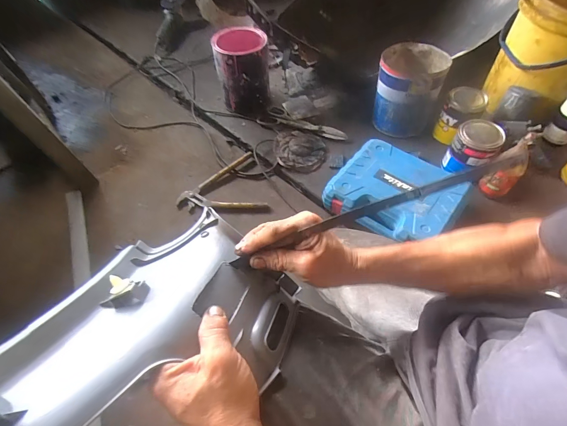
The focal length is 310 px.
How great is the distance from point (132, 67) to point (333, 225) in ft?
3.99

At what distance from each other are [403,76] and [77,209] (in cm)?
91.6

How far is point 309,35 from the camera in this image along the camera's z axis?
43.42 inches

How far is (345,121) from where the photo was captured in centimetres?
99.6

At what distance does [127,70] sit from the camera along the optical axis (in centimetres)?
116.3

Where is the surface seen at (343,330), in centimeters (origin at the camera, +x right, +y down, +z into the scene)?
(7.3, 14.4, 37.7)

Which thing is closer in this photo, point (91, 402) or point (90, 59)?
point (91, 402)

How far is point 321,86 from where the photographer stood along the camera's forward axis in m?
1.02

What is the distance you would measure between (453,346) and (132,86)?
123.4 centimetres

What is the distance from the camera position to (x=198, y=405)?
0.23 meters

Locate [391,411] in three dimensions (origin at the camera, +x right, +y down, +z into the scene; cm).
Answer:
(10.5, 19.1, 29.7)

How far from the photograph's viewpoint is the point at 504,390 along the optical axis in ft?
0.77

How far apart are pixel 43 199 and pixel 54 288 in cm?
25.2

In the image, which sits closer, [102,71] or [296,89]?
[296,89]

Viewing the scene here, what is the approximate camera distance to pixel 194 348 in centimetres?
26.2

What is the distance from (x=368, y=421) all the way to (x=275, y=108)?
2.888 ft

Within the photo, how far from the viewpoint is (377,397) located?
0.30 metres

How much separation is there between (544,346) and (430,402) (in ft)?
0.36

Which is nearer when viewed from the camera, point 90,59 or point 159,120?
point 159,120

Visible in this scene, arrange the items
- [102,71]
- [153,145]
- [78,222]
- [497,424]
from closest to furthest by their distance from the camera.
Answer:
[497,424] < [78,222] < [153,145] < [102,71]

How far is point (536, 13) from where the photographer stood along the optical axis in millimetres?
712

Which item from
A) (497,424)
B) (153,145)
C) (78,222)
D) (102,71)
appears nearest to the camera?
(497,424)

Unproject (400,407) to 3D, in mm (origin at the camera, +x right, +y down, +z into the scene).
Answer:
(114, 189, 300)
